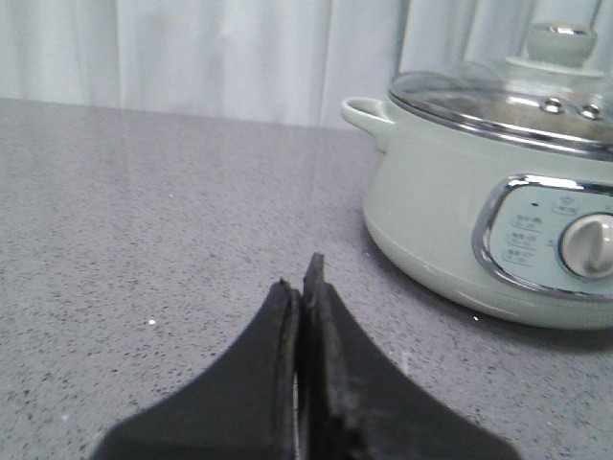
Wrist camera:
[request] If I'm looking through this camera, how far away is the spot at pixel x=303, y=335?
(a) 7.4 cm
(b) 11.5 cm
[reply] (b) 11.5 cm
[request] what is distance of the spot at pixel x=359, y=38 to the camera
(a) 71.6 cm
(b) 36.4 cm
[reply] (a) 71.6 cm
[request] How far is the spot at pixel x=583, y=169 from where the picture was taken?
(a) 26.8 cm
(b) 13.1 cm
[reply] (a) 26.8 cm
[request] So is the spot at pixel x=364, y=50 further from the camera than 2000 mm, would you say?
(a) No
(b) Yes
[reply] (a) No
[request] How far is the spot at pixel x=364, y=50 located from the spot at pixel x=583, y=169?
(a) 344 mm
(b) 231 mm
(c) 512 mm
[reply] (c) 512 mm
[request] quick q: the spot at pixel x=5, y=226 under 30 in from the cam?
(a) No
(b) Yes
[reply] (b) Yes
